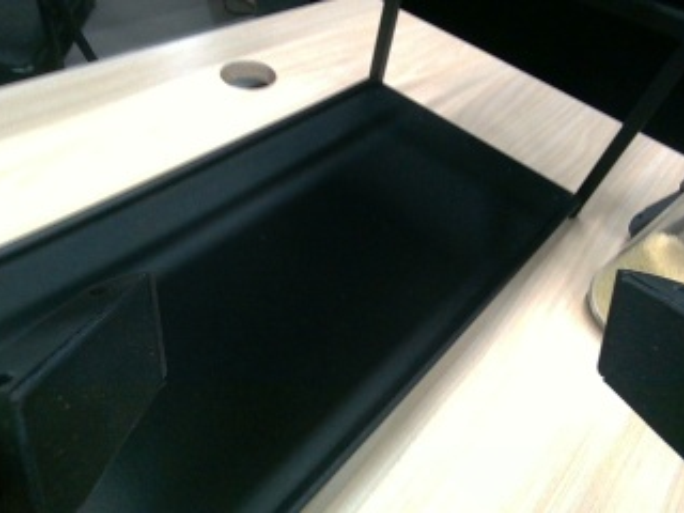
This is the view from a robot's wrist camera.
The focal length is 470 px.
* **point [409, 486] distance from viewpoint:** 209 millimeters.
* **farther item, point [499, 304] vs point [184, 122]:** Point [184, 122].
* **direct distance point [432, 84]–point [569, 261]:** 212 millimeters.
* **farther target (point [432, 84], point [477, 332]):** Point [432, 84].
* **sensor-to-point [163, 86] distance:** 360 millimeters.
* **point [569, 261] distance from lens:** 319 millimeters.
